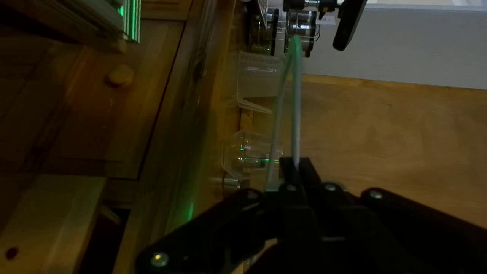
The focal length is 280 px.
From where the picture was taken, the round wooden knob @ (120, 75) is about 20.0 in away.
The round wooden knob @ (120, 75) is approximately 1.8 in in width.
